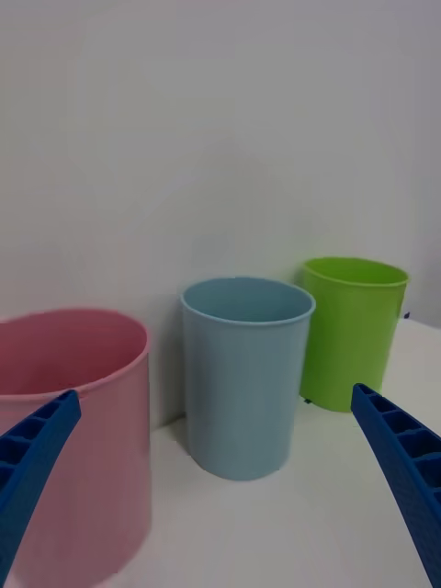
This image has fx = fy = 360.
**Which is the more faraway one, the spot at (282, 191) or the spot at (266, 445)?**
spot at (282, 191)

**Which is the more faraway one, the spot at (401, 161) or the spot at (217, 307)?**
spot at (401, 161)

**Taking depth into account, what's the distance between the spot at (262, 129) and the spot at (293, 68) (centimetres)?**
9.5

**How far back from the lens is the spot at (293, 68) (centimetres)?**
49.3

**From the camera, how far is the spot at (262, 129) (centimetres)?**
49.3

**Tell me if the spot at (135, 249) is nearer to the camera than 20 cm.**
no

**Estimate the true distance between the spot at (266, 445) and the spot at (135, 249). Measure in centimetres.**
29.1

